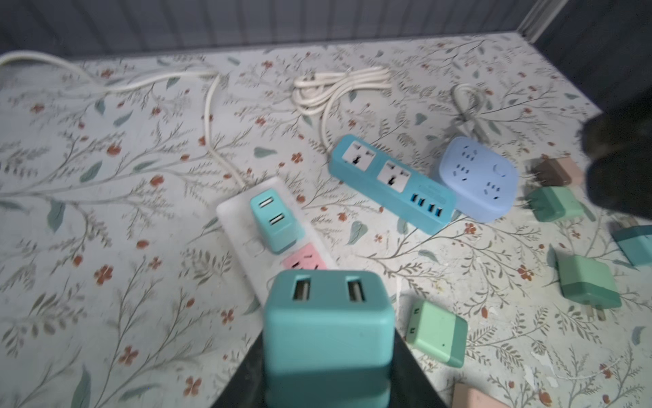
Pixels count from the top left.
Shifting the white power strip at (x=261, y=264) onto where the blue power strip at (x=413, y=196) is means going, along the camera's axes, 16.6 centimeters to the right, 6.2 centimeters up and 5.9 centimeters forward.
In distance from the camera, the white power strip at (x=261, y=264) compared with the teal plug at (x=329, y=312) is farther.
